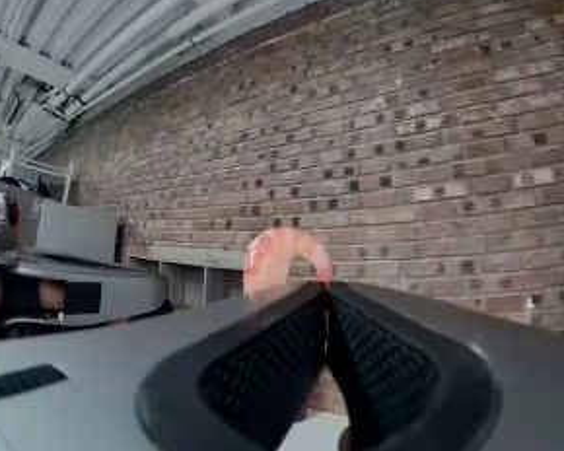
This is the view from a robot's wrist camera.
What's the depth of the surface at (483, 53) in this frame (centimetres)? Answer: The surface at (483, 53) sits about 72.8cm away.
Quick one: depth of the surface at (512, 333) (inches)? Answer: Roughly 2.6in.
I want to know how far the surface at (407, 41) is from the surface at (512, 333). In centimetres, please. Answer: Estimated: 116.2cm.
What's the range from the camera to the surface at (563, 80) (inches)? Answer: The camera is 23.0in from the surface at (563, 80).
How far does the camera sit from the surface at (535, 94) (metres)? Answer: The depth is 0.641m.
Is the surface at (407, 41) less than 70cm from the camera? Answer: Nope.
